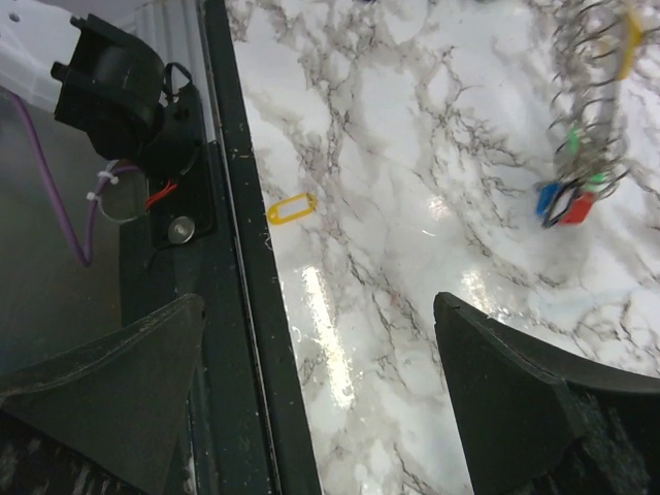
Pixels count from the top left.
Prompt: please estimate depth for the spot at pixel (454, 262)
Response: It's roughly 320 mm from the lens.

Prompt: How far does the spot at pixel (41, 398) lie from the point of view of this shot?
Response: Somewhere near 66 mm.

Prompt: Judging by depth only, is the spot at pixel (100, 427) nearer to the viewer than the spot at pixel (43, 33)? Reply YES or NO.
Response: YES

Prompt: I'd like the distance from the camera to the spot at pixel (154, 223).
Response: 413 mm, roughly.

